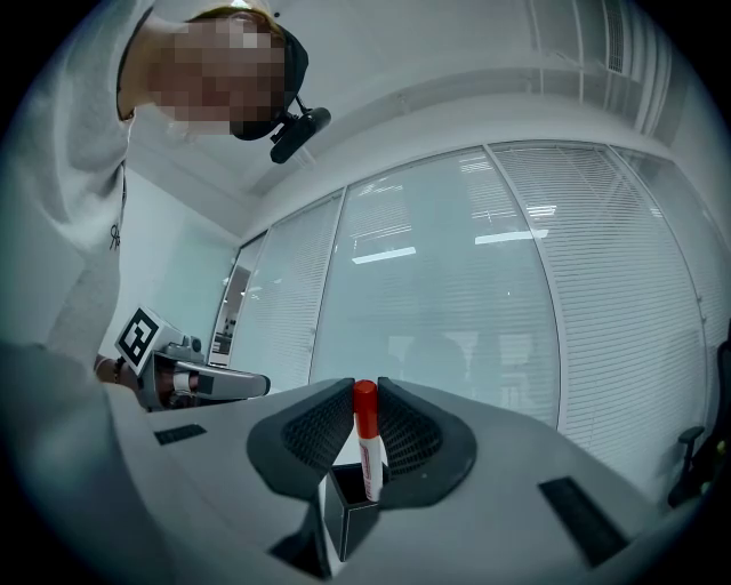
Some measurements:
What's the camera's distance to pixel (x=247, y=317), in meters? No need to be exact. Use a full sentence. Along the camera's viewing axis, pixel (x=247, y=317) is 1.36 m out.
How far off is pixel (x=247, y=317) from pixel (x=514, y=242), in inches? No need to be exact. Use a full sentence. A straight line from pixel (x=514, y=242) to pixel (x=247, y=317) would be 75 in long.
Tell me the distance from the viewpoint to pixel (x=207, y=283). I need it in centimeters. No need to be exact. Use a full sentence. Looking through the camera, pixel (x=207, y=283) is about 182 cm away.
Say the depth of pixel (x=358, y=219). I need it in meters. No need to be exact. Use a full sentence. The range from the camera to pixel (x=358, y=219) is 1.08 m.
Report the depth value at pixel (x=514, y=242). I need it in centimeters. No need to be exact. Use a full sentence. In camera coordinates, pixel (x=514, y=242) has a depth of 58 cm.
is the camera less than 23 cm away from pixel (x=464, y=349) no
